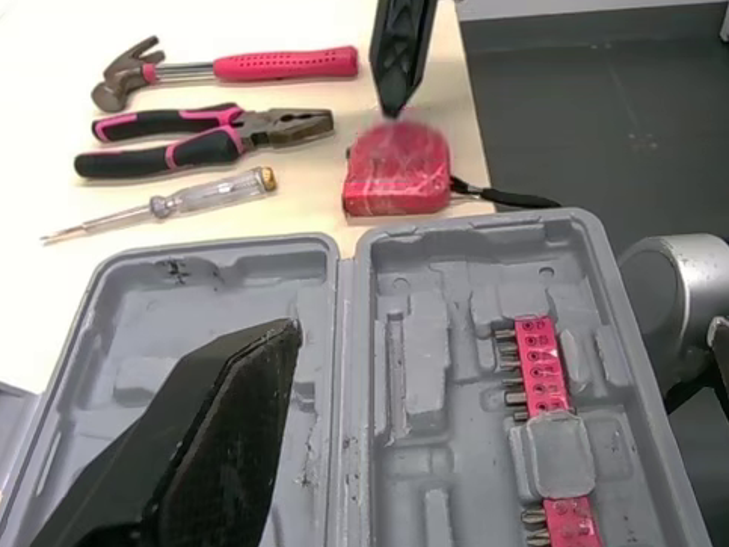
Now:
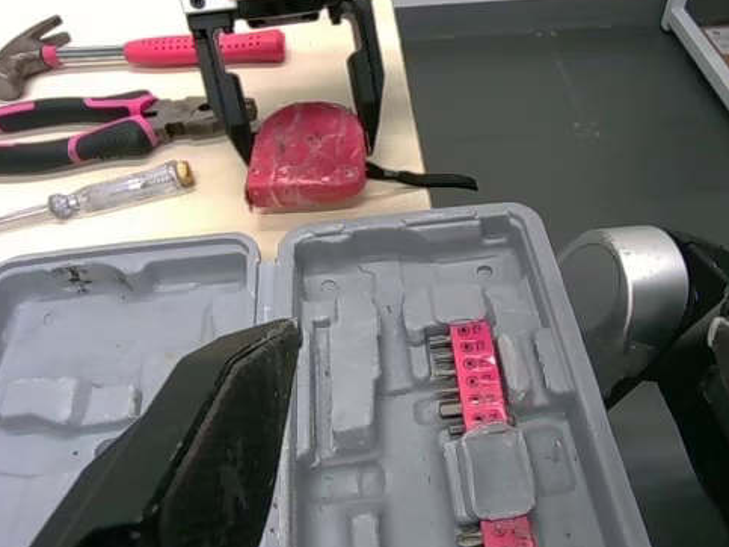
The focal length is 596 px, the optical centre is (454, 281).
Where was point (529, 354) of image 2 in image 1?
[589, 349]
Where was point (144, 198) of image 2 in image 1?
[232, 201]
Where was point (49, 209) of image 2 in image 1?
[149, 209]
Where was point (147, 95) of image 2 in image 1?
[234, 108]
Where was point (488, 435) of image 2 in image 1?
[551, 422]
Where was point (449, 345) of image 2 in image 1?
[513, 339]
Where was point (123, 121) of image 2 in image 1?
[213, 131]
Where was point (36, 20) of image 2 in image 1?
[137, 41]
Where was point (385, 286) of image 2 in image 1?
[453, 284]
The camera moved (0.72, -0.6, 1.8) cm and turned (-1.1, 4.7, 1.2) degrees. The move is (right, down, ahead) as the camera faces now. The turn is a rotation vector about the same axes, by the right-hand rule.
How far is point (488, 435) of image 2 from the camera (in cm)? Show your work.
Match in image 1: (551, 422)
Lens distortion: small
With the camera's turn undone = (551, 422) rotated by (1.1, -4.7, -1.2) degrees = (504, 407)
Shift in y = 407 - 435 = -28 px
Pixels from centre = 407 - 281 = 126 px
Depth = (focal length * move down - pixels from centre * move ahead) / shift = (596 * (-0.6) - 126 * 1.8) / (-28) = (-357.6 - 226.8) / (-28) = -584.4 / (-28) = 20.9 cm
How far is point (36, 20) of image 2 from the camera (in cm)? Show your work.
Match in image 1: (137, 41)
Lens distortion: small
With the camera's turn undone = (137, 41) rotated by (1.1, -4.7, -1.2) degrees = (63, 23)
Shift in x = 63 - 36 = 27 px
Pixels from centre = 63 - 454 = -391 px
Depth = (focal length * move right - pixels from centre * move ahead) / shift = (596 * 0.72 - (-391) * 1.8) / 27 = (429.12 - (-703.8)) / 27 = 1132.92 / 27 = 42.0 cm
